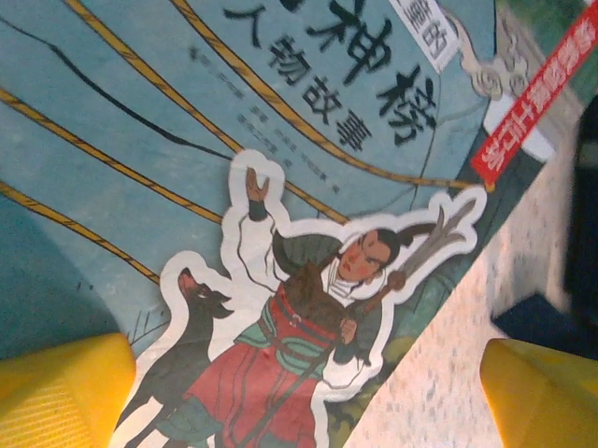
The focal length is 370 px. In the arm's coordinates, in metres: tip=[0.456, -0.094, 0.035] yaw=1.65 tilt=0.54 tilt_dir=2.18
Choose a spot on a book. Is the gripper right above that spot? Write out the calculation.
Book: at (280, 233)
Spot straight below the gripper: (276, 327)
Error right in the image ≈ 0.001 m
Error up in the image ≈ 0.029 m
Image right, in the arm's axes = (cos(yaw), sin(yaw)) = (cos(1.65), sin(1.65)) = (-0.079, 0.997)
Image up, in the arm's axes = (-sin(yaw), cos(yaw)) = (-0.997, -0.079)
Move = error right × image right + error up × image up = 0.001 × (-0.079, 0.997) + 0.029 × (-0.997, -0.079) = (-0.029, -0.001) m
New position = tip + move = (0.456, -0.094) + (-0.029, -0.001) = (0.427, -0.095) m
Length of the move = √((-0.029)² + (-0.001)²) = 0.029 m
Lined up (within 0.02 m)? 0.029 ≥ 0.02, so no
